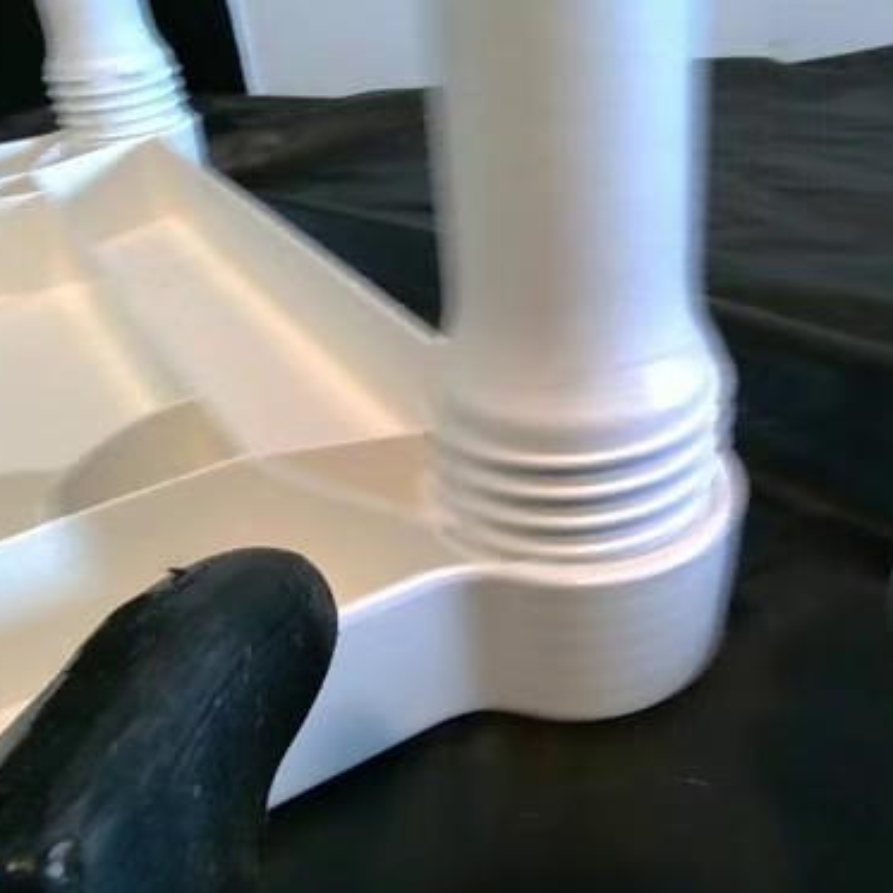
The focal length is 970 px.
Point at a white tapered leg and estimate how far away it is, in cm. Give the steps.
Location: (111, 73)
Edge pixels: (45, 59), (153, 26)
Size in the image = √((153 - 45)² + (59 - 26)²) = 113 px
Actual size ≈ 3.3 cm
Depth = focal length · actual size / size in the image = 970 · 3.3 / 113 = 28.3 cm
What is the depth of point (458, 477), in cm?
15.0
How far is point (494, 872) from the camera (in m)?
0.134
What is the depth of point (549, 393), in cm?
13.6
